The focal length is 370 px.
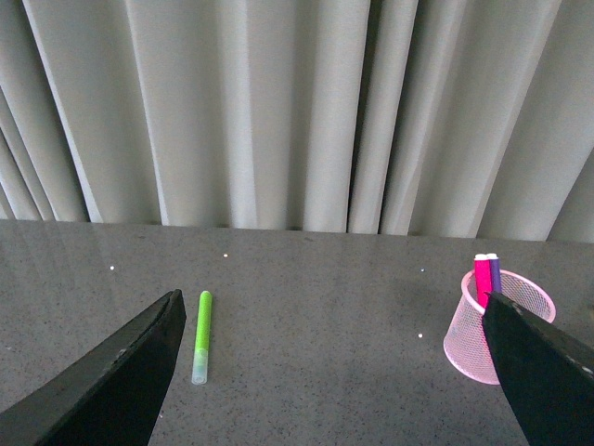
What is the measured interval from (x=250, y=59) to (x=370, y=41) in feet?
0.563

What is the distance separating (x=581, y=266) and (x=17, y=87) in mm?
917

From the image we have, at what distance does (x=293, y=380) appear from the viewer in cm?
39.9

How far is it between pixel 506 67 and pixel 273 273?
1.470 ft

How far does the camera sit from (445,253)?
629 millimetres

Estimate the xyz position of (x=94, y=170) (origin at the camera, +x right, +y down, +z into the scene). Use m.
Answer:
(-0.331, -0.094, 0.600)

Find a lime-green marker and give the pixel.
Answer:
(202, 323)

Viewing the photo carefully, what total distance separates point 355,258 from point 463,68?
331mm

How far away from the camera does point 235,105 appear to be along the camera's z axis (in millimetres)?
562

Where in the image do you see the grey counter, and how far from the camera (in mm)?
(316, 307), 500 mm

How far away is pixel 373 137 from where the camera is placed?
1.868 feet

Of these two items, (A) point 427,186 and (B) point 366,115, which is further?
(A) point 427,186

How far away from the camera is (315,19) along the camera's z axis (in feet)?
1.669

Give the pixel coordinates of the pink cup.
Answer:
(469, 339)

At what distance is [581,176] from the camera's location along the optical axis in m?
0.620

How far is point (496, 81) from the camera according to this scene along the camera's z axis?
54.0cm

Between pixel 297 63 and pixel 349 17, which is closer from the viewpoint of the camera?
pixel 349 17

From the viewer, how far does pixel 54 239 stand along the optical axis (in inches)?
24.09

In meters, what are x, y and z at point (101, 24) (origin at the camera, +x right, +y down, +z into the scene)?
(-0.272, -0.284, 0.511)

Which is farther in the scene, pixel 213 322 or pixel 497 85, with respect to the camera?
pixel 497 85
